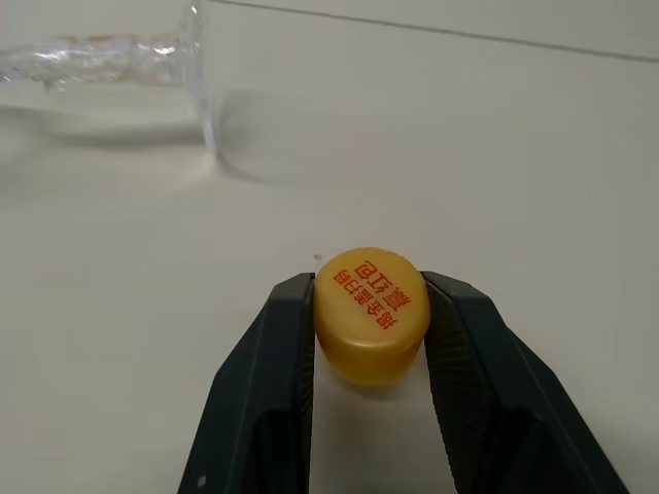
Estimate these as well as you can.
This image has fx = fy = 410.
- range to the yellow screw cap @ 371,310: 8.4cm
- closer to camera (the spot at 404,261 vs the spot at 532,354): the spot at 532,354
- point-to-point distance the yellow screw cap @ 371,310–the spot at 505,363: 2.8cm
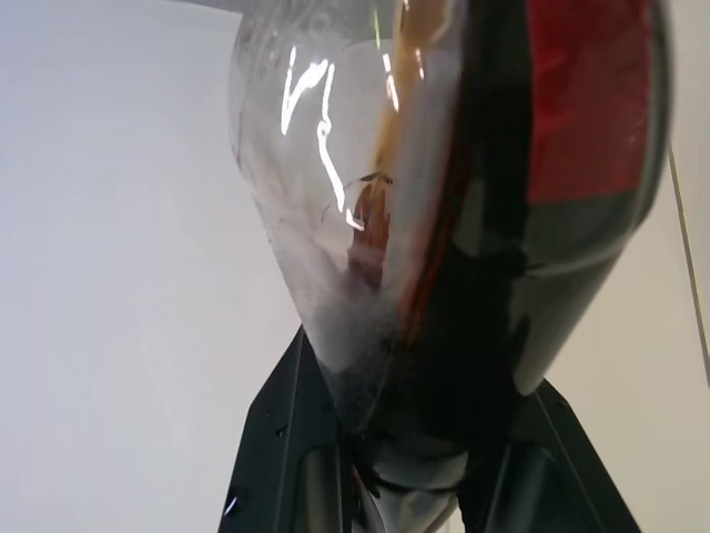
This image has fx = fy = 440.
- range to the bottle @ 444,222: 6.2cm
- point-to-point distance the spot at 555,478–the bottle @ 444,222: 4.0cm
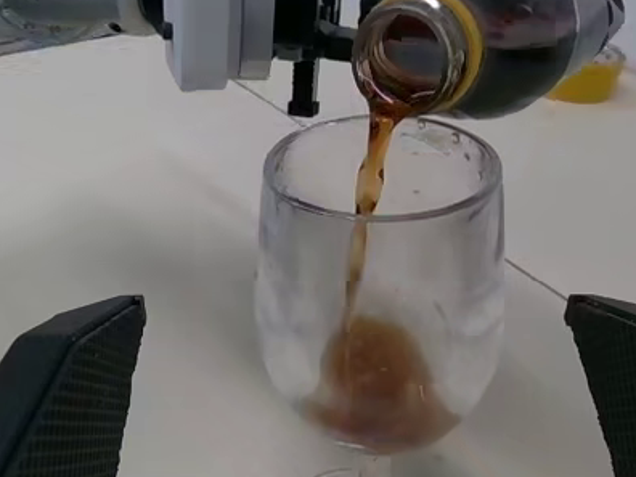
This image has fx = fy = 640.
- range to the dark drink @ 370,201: 17.1cm
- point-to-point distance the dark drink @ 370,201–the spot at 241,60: 6.2cm
